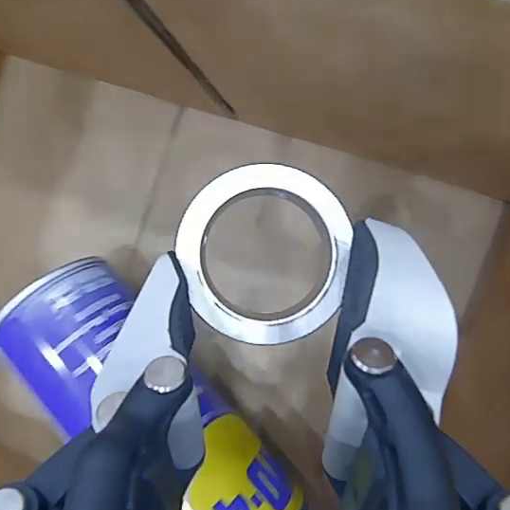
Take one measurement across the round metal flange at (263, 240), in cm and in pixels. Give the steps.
True size ≈ 5.1 cm
Endpoints: (244, 341), (278, 164)
Size in pixels = √((278 - 244)² + (341 - 164)²) = 180 px
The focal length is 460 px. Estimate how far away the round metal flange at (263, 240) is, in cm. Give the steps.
Depth = focal length × true size / size in pixels = 460 × 5.1 / 180 = 13.0 cm
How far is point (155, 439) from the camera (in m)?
0.079
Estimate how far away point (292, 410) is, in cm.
24.4
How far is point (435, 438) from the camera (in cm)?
7.6
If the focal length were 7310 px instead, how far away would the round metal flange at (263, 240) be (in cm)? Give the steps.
Depth = focal length × true size / size in pixels = 7310 × 5.1 / 180 = 207.1 cm
